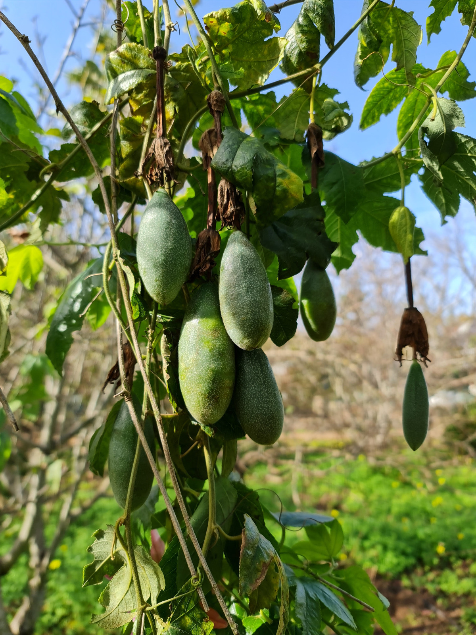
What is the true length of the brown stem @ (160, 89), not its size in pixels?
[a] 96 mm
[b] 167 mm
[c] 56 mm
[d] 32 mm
c

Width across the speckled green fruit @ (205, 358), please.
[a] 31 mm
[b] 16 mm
a

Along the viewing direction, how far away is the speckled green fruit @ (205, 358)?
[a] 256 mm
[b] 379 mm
b

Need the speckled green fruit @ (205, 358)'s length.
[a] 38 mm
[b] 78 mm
b

